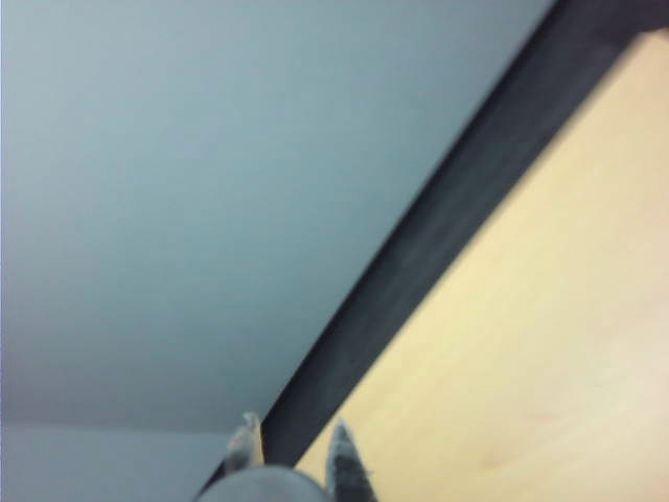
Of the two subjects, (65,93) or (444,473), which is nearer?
(444,473)

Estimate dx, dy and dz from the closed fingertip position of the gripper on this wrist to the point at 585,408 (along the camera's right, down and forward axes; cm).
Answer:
(20.0, 8.7, 27.6)

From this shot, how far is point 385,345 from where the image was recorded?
74.99 inches

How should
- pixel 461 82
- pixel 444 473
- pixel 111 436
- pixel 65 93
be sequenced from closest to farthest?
pixel 444 473, pixel 65 93, pixel 461 82, pixel 111 436

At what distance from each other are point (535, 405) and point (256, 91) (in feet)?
4.25

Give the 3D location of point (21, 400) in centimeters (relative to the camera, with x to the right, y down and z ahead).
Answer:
(-136.1, 64.2, 203.1)

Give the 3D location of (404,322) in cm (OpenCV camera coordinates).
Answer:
(24.5, 28.2, 183.1)

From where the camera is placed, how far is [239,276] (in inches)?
75.62

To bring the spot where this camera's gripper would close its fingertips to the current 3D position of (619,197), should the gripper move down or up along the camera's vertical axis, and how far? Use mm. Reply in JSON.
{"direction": "up", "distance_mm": 80}

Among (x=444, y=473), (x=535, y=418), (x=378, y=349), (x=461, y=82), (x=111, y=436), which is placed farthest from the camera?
(x=111, y=436)

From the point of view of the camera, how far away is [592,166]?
0.42 meters

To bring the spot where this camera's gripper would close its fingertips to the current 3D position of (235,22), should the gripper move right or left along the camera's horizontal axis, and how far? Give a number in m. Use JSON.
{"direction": "left", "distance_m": 0.283}

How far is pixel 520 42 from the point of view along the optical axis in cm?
161.3

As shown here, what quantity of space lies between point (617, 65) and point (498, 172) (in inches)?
17.43

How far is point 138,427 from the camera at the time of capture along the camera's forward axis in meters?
2.36

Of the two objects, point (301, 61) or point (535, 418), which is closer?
point (535, 418)

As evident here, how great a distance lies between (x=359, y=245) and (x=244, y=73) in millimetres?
851

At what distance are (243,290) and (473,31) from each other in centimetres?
128.0

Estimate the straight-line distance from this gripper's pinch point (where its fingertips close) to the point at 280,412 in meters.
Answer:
2.73

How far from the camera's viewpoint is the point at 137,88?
1367 millimetres

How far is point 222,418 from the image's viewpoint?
8.310 feet

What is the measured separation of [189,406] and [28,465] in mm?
694

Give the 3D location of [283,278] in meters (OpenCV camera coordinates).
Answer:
(-0.239, 0.123, 2.002)

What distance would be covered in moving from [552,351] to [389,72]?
4.326 ft

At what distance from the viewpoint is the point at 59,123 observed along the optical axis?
136.9 cm

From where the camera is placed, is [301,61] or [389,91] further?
[389,91]

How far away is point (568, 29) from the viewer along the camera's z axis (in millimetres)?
1486
